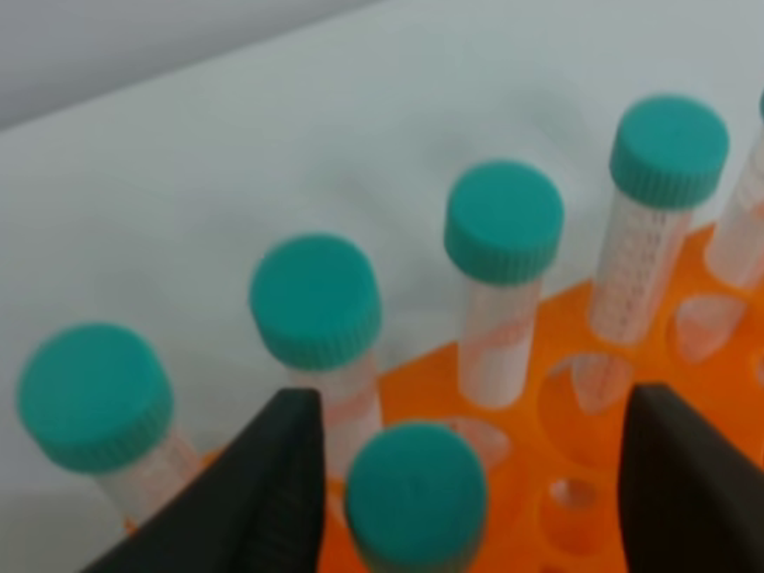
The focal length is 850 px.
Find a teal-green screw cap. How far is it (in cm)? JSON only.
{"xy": [670, 148], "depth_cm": 16.4}
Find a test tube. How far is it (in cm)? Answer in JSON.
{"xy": [504, 208], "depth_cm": 15.8}
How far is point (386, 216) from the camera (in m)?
0.321
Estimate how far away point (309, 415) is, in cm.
11.1
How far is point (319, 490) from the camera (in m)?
0.118
